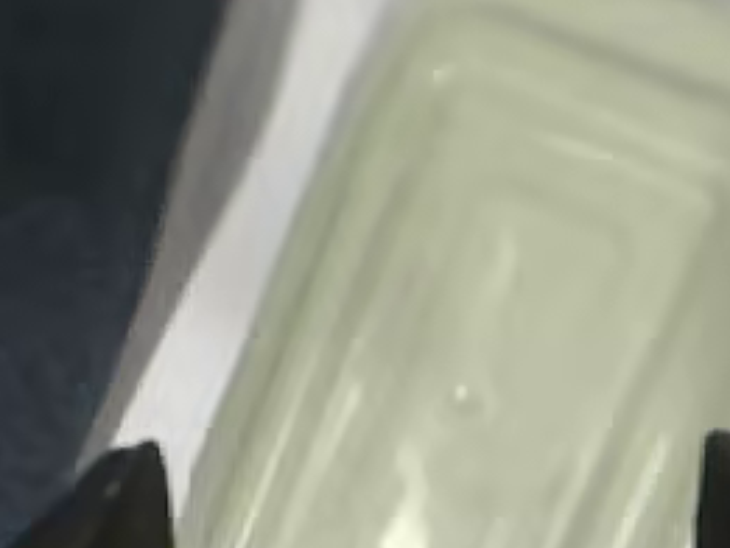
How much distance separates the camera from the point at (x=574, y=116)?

21.0 centimeters

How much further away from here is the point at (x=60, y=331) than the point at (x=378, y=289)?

8.3 centimeters

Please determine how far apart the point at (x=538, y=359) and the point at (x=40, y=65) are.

13.3 centimeters

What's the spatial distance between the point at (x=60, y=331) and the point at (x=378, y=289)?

11.0 centimeters

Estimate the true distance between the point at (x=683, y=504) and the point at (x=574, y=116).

6.1 centimeters

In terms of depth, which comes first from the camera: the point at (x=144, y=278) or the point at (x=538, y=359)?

The point at (x=538, y=359)

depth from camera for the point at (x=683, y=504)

19.7 centimeters

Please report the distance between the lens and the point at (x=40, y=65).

28.6 centimeters

